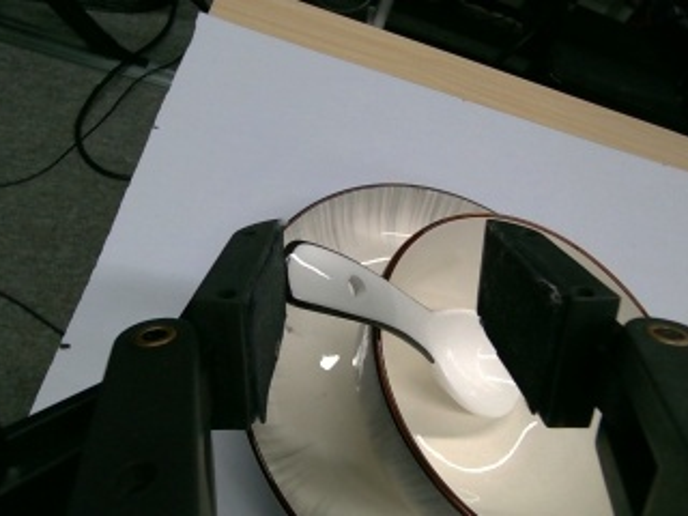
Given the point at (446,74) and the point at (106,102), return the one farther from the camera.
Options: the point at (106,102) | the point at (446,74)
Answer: the point at (106,102)
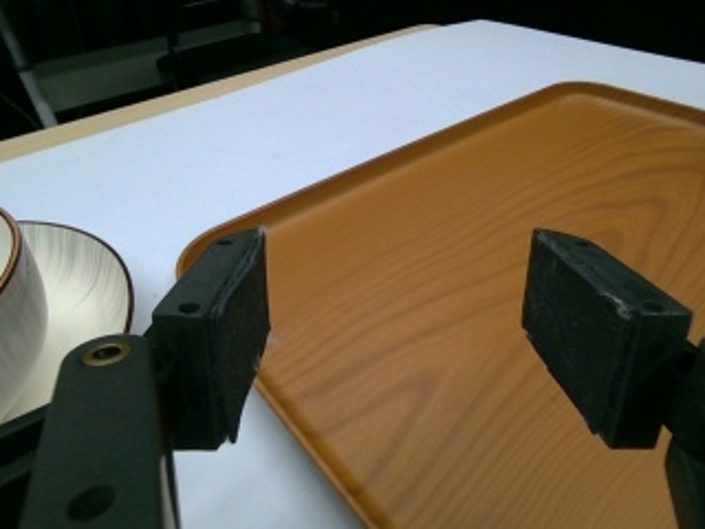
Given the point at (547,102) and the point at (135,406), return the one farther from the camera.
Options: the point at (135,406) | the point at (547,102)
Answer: the point at (547,102)
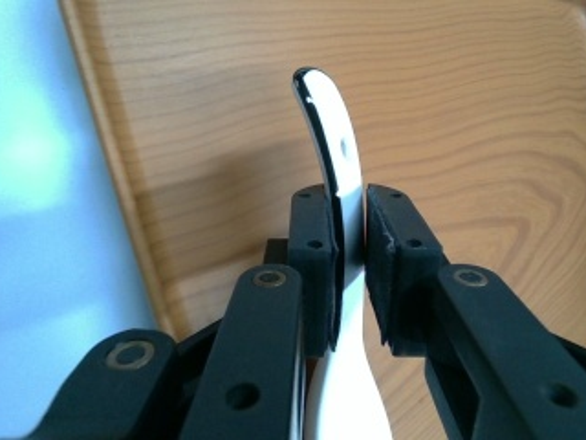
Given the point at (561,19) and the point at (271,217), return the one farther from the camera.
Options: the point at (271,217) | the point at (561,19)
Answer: the point at (561,19)
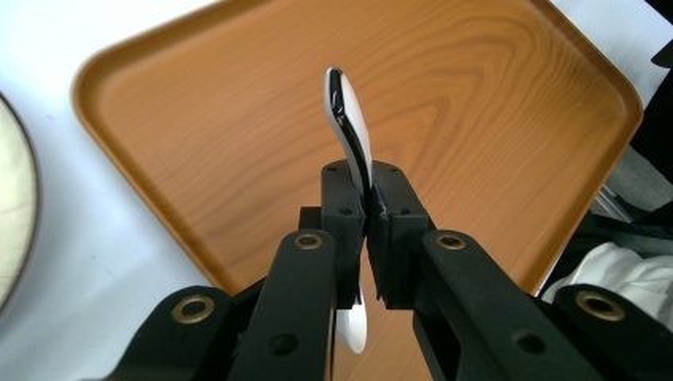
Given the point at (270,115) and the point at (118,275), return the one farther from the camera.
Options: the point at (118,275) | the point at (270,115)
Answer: the point at (270,115)
